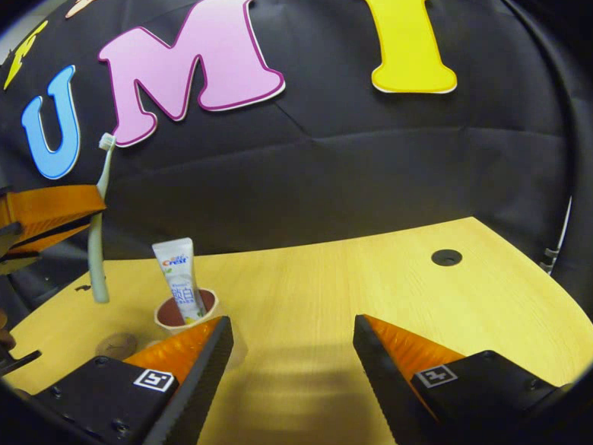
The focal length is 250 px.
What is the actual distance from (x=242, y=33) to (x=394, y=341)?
0.483 m

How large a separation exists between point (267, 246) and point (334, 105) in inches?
13.86

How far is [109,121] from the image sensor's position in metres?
0.357

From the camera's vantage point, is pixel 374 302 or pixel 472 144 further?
pixel 472 144

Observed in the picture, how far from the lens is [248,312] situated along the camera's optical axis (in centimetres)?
34.0

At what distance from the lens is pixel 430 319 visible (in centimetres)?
23.8

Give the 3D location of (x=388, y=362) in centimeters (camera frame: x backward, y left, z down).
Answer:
(-8.6, -4.1, 7.0)

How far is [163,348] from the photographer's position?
9.3 centimetres

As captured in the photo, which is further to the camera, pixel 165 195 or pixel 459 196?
pixel 165 195

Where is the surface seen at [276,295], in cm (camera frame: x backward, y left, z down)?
(-36.9, 3.1, 13.1)

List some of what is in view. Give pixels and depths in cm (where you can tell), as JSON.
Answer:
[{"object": "cup", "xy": [175, 319], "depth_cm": 23.5}, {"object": "toothpaste", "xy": [179, 273], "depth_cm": 23.6}, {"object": "wooden desktop", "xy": [333, 288], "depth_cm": 35.3}, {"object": "toothbrush", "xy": [97, 250]}, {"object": "coaster", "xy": [116, 344], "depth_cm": 27.5}]

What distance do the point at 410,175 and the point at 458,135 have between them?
13.3 cm

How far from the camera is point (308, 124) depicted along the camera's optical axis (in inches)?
14.78

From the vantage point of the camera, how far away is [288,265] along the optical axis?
1.485 feet

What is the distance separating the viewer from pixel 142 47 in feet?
0.909

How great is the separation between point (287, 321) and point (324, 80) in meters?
0.415

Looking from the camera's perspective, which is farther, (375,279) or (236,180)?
(236,180)

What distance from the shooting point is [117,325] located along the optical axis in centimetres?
32.9
